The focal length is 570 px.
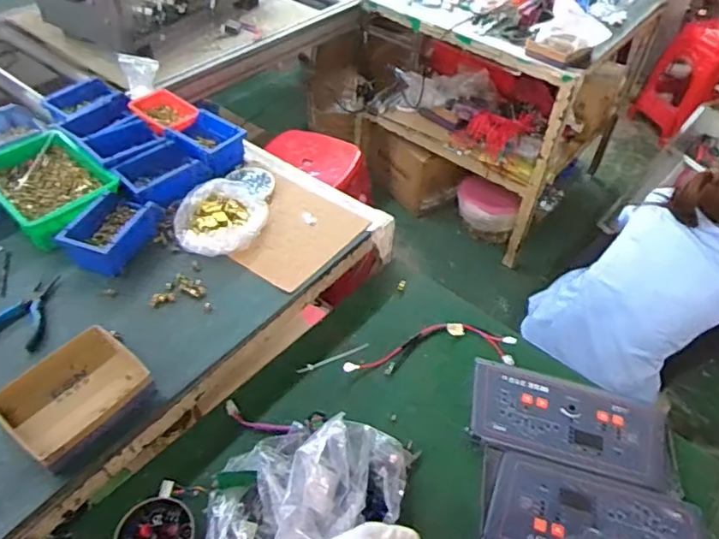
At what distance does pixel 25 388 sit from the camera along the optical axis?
0.792 metres

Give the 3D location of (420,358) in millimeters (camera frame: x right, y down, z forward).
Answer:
(104, 150, 959)

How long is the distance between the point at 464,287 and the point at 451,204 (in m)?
0.359

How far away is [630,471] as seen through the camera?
2.706 ft

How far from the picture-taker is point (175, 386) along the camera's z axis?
837mm

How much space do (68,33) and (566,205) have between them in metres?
1.948

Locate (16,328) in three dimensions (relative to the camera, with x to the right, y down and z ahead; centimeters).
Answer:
(-54.9, 9.4, 90.5)

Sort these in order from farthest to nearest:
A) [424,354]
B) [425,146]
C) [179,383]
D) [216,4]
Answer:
[425,146]
[216,4]
[424,354]
[179,383]

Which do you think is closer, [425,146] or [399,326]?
[399,326]

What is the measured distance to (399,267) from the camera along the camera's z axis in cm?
110.3

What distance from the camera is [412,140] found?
2185mm

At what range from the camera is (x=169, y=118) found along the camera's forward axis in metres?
1.340

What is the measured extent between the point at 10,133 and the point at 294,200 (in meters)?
0.626

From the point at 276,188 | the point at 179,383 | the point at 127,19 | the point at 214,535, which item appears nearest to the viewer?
the point at 214,535

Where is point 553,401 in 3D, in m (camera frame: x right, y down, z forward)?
(0.306, 0.209, 0.896)

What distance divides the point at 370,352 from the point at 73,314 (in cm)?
49.8

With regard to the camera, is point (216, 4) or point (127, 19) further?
point (216, 4)

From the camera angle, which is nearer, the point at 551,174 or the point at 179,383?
the point at 179,383

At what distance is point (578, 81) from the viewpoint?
5.393ft

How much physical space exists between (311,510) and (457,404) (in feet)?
0.972

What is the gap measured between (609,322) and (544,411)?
2.136ft

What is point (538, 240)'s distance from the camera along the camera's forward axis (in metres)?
2.370

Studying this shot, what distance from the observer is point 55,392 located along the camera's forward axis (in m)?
0.813
